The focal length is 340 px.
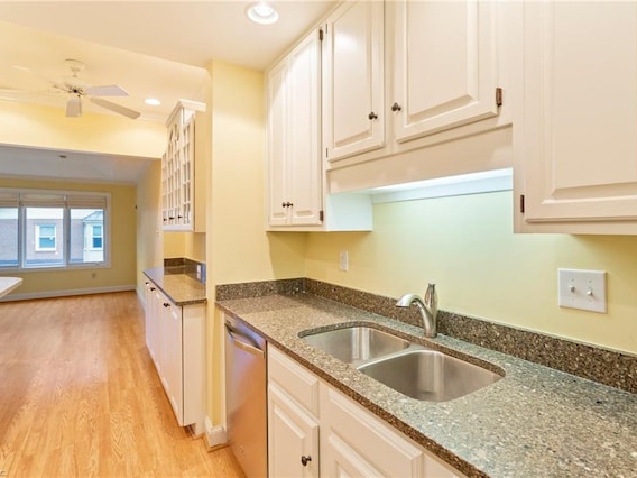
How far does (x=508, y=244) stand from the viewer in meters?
1.21

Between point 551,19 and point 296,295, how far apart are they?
72.1 inches

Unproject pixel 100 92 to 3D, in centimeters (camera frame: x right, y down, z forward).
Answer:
(-170, -114, 271)

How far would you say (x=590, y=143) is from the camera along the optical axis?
2.44 feet

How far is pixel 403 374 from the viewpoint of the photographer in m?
1.31

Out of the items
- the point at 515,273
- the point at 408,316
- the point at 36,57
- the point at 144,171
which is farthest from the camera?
the point at 144,171

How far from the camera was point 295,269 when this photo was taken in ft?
7.67

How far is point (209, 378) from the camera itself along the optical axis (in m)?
2.13

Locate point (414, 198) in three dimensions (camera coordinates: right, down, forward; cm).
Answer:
(44, -19, 155)

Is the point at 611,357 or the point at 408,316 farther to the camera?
the point at 408,316

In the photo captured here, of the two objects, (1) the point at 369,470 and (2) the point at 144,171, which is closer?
(1) the point at 369,470

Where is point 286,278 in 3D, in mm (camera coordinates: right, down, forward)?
(-212, 265, 2302)

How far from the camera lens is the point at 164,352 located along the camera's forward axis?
263cm

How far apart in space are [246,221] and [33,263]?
7.13m

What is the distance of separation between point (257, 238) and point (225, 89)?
91cm

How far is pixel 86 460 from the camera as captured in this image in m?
2.01

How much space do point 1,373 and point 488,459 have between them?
168 inches

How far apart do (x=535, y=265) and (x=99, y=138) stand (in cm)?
422

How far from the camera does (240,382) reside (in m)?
1.78

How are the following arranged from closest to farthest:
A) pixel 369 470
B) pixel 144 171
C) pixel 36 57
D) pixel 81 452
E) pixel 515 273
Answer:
pixel 369 470 → pixel 515 273 → pixel 81 452 → pixel 36 57 → pixel 144 171

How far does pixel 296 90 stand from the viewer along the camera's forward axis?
5.95 feet

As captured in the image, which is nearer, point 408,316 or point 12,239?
point 408,316

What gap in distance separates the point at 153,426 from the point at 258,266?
1327mm
